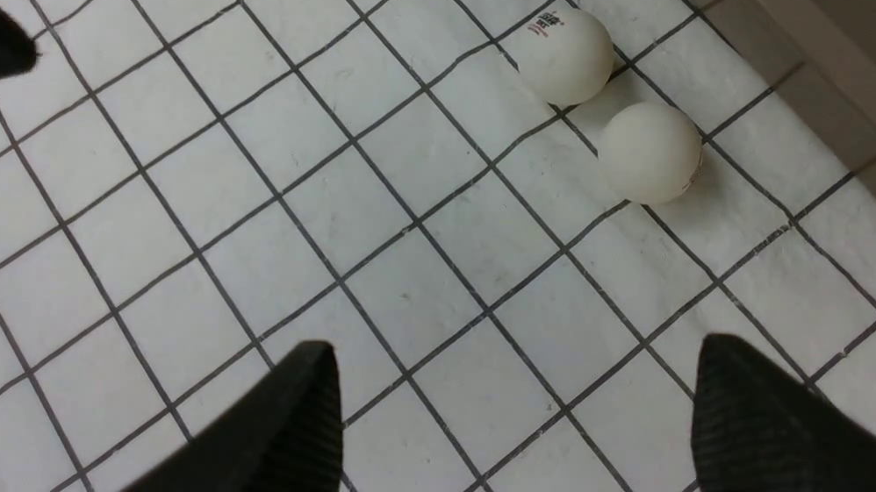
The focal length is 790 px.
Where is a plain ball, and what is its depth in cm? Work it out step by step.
Location: (649, 148)
Edges: (602, 137), (698, 170)
Apparent size = √((698 - 602)² + (170 - 137)²) = 102 px
Physical size ≈ 3.9 cm
Distance from the camera = focal length × physical size / apparent size = 790 × 3.9 / 102 = 30.2 cm
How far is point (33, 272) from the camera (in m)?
0.33
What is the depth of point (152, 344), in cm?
32.0
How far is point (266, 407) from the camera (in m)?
0.09
